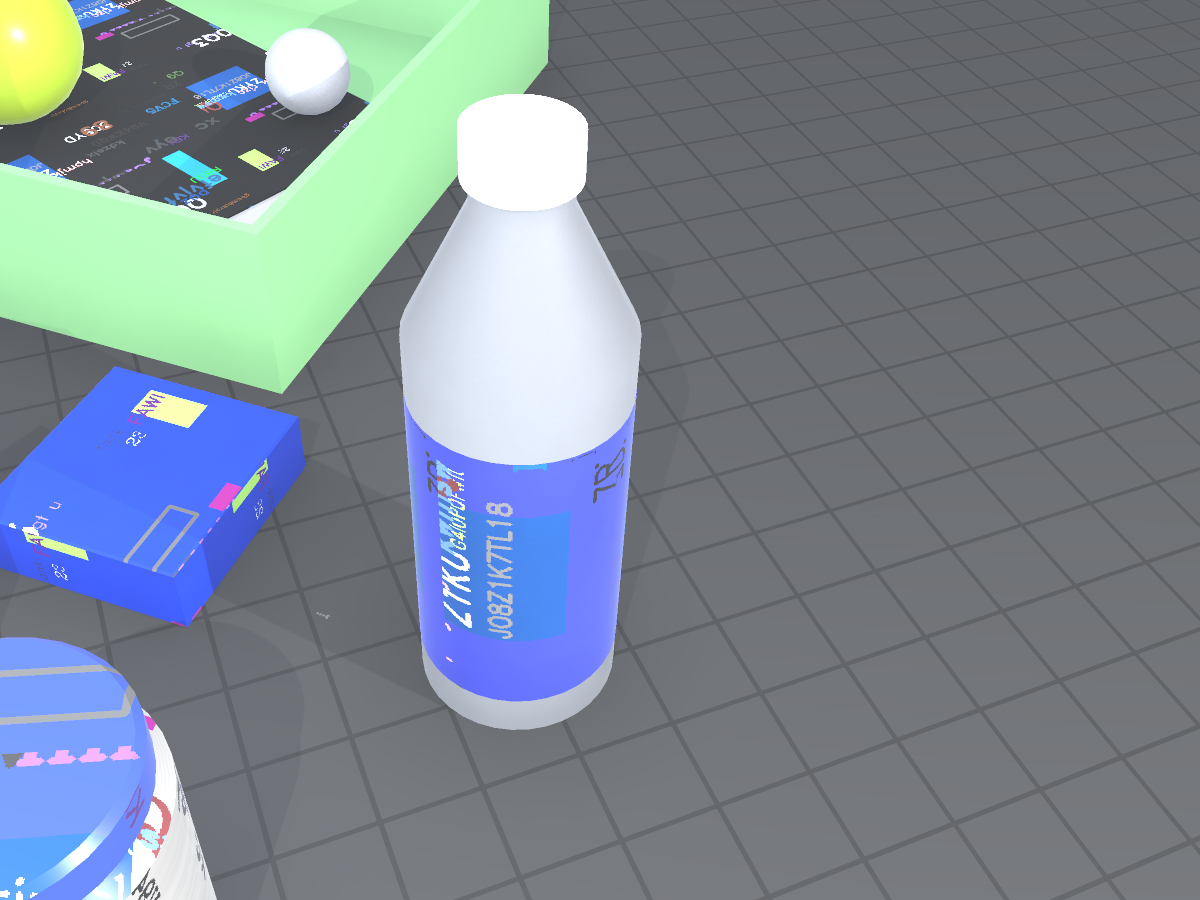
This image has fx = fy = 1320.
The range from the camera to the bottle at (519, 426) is 32.3cm.
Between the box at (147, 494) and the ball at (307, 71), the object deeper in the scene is the ball.
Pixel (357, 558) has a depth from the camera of 45.9cm.
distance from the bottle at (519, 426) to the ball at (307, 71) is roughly 35.1cm
